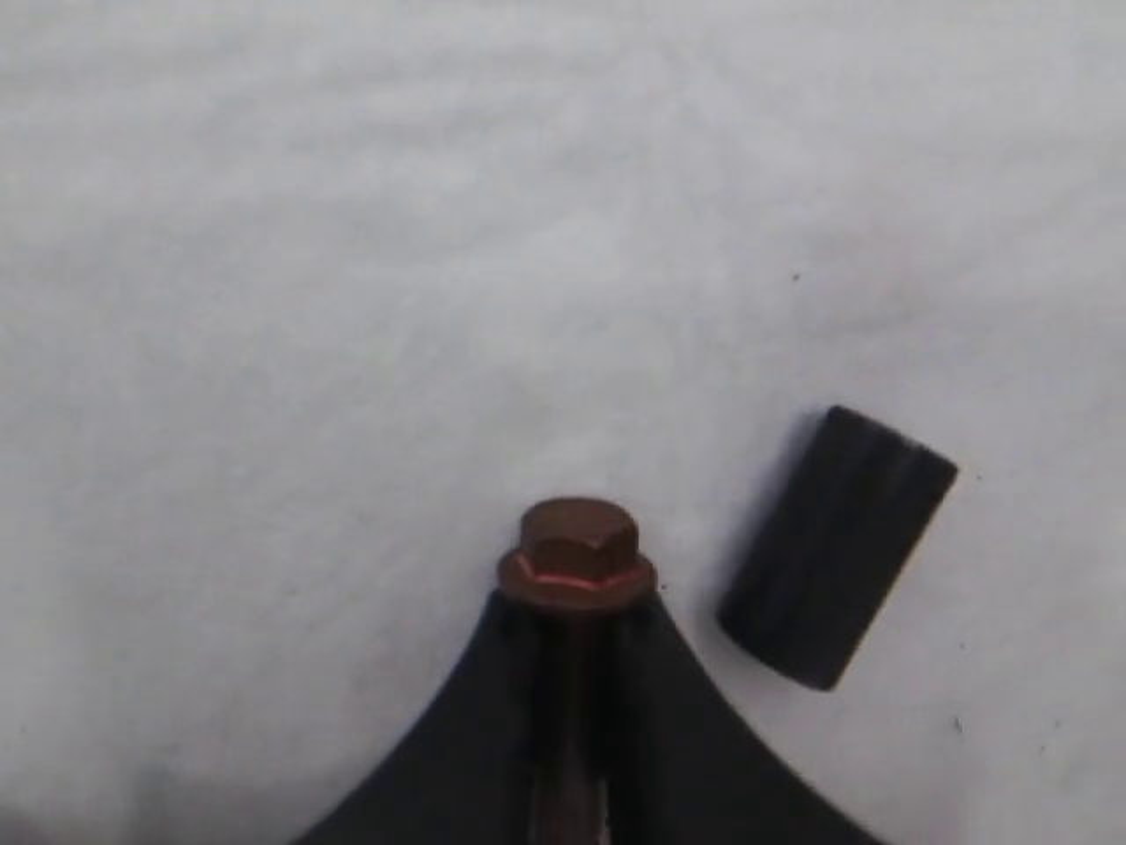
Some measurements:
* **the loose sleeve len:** 35 mm
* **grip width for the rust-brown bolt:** 19 mm
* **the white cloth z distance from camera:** 109 mm
